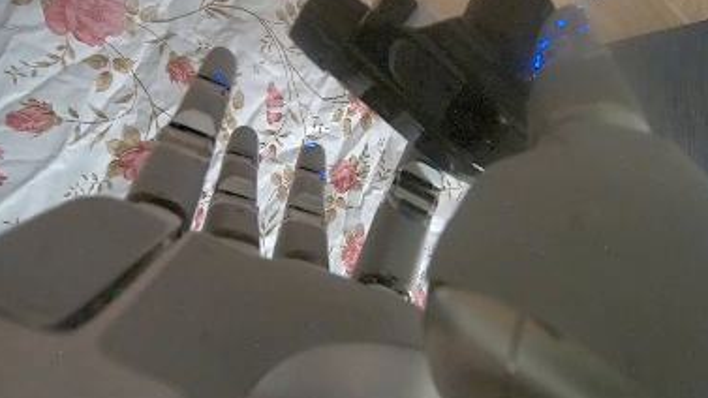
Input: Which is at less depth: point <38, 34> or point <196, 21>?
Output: Point <38, 34>
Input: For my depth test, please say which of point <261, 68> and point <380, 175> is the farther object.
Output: Point <380, 175>
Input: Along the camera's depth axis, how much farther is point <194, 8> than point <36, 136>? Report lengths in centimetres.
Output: Approx. 9.2 centimetres
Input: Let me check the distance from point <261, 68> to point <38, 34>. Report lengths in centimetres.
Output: Approx. 25.3 centimetres
